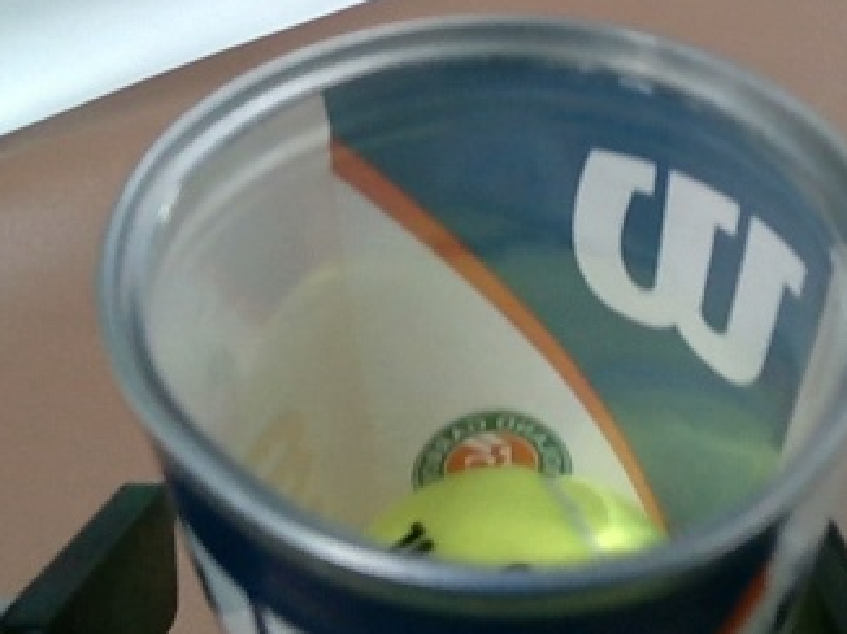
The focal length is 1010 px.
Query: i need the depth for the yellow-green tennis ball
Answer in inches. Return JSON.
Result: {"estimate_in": 6.5}
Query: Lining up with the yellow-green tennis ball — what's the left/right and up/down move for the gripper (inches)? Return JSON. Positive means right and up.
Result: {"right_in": 0.2, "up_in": 0.2}
